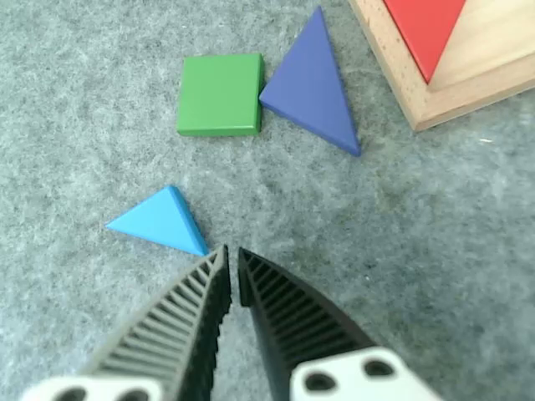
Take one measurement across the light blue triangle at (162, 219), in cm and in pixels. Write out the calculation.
Real span ≈ 2.6 cm
Opposite edges: (156, 242), (173, 185)
Apparent span = √((173 - 156)² + (242 - 185)²) = 59 px
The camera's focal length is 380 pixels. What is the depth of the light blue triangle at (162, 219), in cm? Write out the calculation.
Distance from the camera = focal length × real span / apparent span = 380 × 2.6 / 59 = 16.7 cm
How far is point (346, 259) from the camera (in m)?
0.158
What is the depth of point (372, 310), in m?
0.154
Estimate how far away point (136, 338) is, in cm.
9.0
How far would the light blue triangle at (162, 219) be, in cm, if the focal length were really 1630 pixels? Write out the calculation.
Distance from the camera = focal length × real span / apparent span = 1630 × 2.6 / 59 = 71.8 cm
